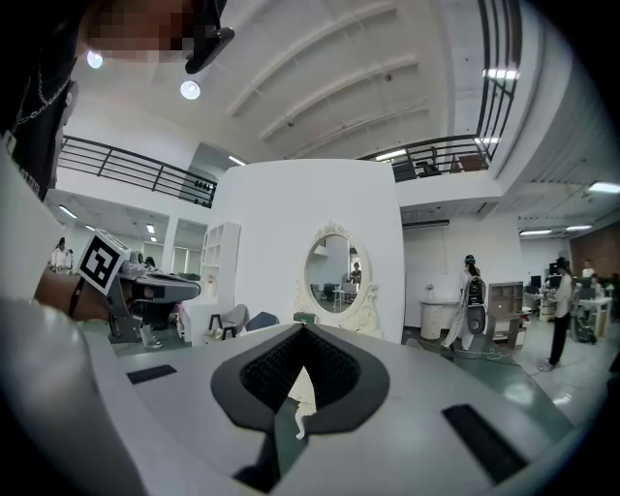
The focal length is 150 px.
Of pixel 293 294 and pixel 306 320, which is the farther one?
pixel 293 294

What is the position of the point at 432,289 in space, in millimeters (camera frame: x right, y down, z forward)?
(2735, 829, 2566)

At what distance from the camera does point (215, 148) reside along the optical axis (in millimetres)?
3615

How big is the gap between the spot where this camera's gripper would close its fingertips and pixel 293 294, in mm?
1179

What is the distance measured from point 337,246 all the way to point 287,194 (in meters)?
0.84

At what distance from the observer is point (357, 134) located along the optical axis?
402.1cm

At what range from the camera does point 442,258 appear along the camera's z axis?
250.3 centimetres

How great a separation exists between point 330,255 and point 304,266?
232mm

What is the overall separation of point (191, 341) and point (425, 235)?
4.73 meters

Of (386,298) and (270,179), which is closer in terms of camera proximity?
(386,298)

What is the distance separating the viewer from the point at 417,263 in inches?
112.49

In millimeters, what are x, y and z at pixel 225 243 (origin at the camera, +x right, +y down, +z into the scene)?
(-1122, -104, 1847)

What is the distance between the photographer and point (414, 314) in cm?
274.8

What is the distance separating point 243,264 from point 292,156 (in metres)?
5.09

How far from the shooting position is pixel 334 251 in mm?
1077

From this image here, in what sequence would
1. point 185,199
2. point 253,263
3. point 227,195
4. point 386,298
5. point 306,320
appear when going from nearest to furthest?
point 386,298 < point 306,320 < point 253,263 < point 227,195 < point 185,199

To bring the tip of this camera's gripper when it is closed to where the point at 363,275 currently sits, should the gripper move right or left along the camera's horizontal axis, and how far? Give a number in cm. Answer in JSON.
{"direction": "right", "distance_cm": 36.1}

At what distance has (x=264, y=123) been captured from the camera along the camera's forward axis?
12.859ft

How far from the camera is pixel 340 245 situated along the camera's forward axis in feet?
3.44

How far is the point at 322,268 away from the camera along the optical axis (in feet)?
3.68

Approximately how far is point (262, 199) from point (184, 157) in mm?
3647

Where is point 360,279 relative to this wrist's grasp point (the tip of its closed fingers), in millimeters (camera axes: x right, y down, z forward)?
(357, 132, 808)

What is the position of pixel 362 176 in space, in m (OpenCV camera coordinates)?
(0.425, -0.571, 1.011)

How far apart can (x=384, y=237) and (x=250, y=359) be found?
0.97 metres

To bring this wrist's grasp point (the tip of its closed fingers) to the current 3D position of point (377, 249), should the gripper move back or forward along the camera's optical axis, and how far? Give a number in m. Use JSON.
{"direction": "forward", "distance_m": 0.770}

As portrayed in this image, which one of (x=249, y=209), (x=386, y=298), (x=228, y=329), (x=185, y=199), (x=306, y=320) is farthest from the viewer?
(x=185, y=199)

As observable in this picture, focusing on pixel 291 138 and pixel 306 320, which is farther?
pixel 291 138
